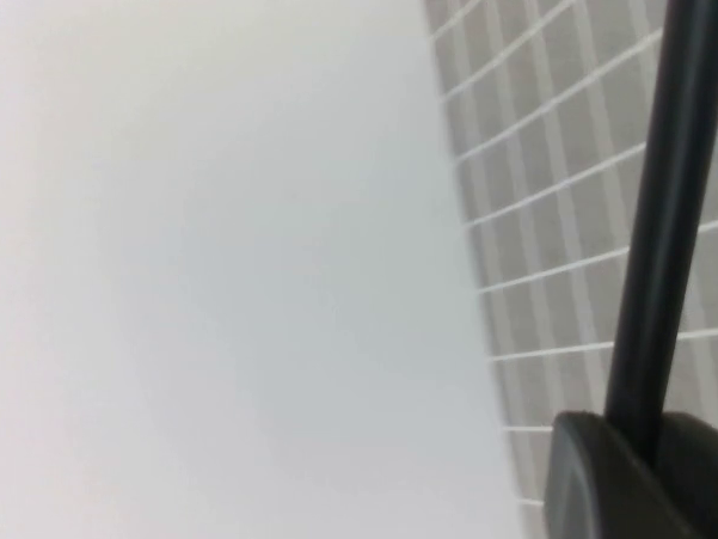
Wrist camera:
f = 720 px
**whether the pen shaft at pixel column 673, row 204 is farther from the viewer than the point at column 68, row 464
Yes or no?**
no

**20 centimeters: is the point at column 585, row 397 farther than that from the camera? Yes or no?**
yes

